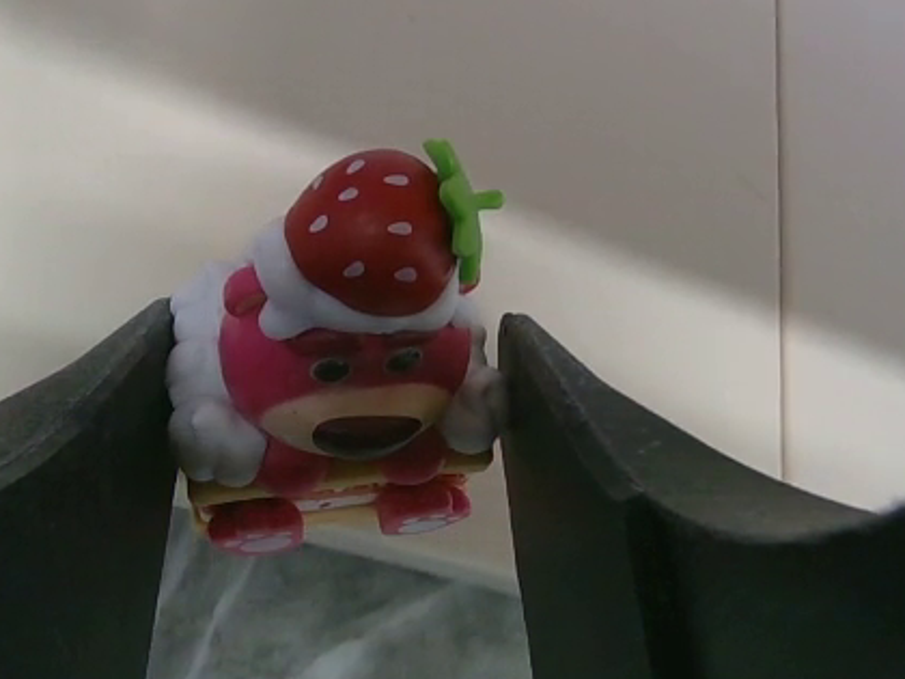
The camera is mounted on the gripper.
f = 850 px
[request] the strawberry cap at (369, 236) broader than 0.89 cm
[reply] yes
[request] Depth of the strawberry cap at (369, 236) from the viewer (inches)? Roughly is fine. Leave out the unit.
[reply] 4
